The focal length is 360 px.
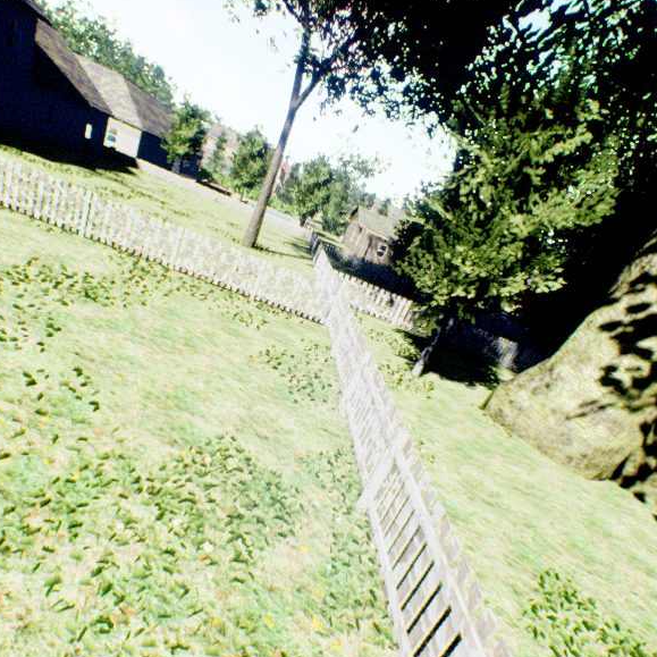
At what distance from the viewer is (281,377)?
290 inches

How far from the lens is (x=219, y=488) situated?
4173mm

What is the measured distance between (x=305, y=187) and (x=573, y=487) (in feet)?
121

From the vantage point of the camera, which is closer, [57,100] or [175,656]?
[175,656]

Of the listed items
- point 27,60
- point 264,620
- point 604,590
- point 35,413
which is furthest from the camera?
point 27,60

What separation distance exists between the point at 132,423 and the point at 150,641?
2537 mm

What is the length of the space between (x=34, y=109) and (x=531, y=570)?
33742 mm

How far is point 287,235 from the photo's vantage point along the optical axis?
3427 centimetres

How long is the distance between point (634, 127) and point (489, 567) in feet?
121

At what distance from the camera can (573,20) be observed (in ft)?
43.0

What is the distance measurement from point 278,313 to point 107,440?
715 cm

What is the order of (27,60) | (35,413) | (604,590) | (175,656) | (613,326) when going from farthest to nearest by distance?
(27,60)
(613,326)
(604,590)
(35,413)
(175,656)

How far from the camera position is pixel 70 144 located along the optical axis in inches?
1121

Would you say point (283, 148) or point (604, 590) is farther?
point (283, 148)

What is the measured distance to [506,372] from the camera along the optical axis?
16650mm

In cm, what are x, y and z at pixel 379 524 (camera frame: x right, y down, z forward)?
(60, 232, 422)

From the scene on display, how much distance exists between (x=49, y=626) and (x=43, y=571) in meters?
0.43

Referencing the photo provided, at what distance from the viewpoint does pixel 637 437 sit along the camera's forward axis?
8599mm

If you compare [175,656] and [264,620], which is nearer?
[175,656]

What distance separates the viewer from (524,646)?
3825mm

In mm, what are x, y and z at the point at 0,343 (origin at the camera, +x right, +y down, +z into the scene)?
(-4491, 207, 4990)

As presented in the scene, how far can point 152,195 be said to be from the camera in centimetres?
2317

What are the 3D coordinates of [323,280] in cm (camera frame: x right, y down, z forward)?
(-20, -211, 1626)
